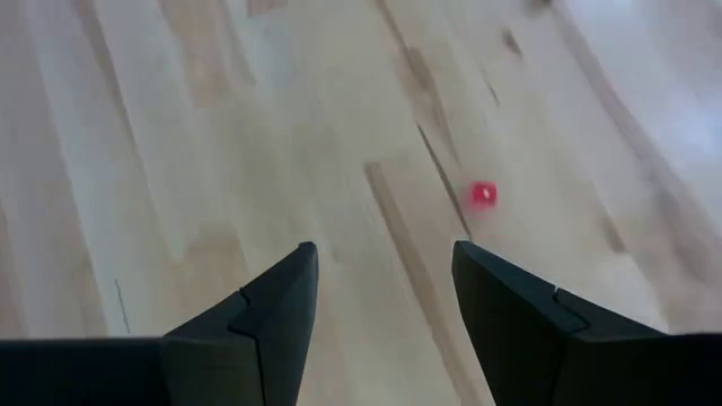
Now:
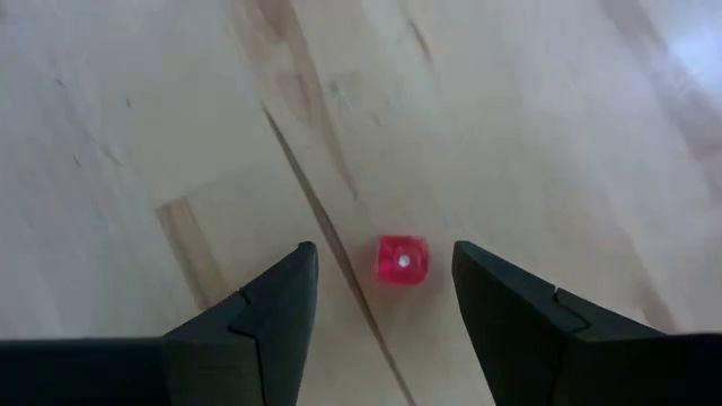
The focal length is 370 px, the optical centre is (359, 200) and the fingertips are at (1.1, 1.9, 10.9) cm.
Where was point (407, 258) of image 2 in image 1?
[488, 192]
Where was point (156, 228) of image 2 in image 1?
[364, 180]
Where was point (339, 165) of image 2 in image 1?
[452, 151]
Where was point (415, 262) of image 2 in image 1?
[493, 194]
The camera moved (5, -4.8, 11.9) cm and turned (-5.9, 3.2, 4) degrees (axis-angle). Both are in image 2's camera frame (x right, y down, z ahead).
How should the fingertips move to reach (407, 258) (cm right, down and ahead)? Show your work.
Match in image 1: (488, 192)
Lens distortion: small
Without the rotation = (488, 192) rotated by (5.9, -3.2, -4) degrees = (464, 146)
Parallax in y = 146 - 258 = -112 px
Pixels from centre = 146 - 200 = -54 px
Depth = (focal length * move down - pixels from centre * move ahead) / parallax = (370 * (-4.8) - (-54) * 11.9) / (-112) = (-1776 - (-642.6)) / (-112) = -1133.4 / (-112) = 10.1 cm
Right of the camera = (x - centre x) * depth / focal length = (407 - 359) * 10.1 / 370 = 1.3 cm
Down from the camera = (y - centre y) * depth / focal length = (258 - 200) * 10.1 / 370 = 1.6 cm
From the fingertips = (right, down, depth) - fingertips = (1.3, 1.6, 10.1) - (1.1, 1.9, 10.9) = (0.2, -0.3, -0.8) cm
Between the fingers? yes
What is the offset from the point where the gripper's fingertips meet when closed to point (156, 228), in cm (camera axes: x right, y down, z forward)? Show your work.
Match in image 1: (364, 180)
Lens distortion: small
Without the rotation = (364, 180) rotated by (5.9, -3.2, -4) degrees = (340, 142)
Parallax in x = 340 - 156 = 184 px
Pixels from centre = 340 - 359 = -19 px
Depth = (focal length * move right - pixels from centre * move ahead) / parallax = (370 * 5 - (-19) * 11.9) / 184 = (1850 - (-226.1)) / 184 = 2076.1 / 184 = 11.3 cm
Right of the camera = (x - centre x) * depth / focal length = (156 - 359) * 11.3 / 370 = -6.2 cm
Down from the camera = (y - centre y) * depth / focal length = (228 - 200) * 11.3 / 370 = 0.9 cm
From the fingertips = (right, down, depth) - fingertips = (-6.2, 0.9, 11.3) - (1.1, 1.9, 10.9) = (-7.3, -1.0, 0.4) cm
Between the fingers? no
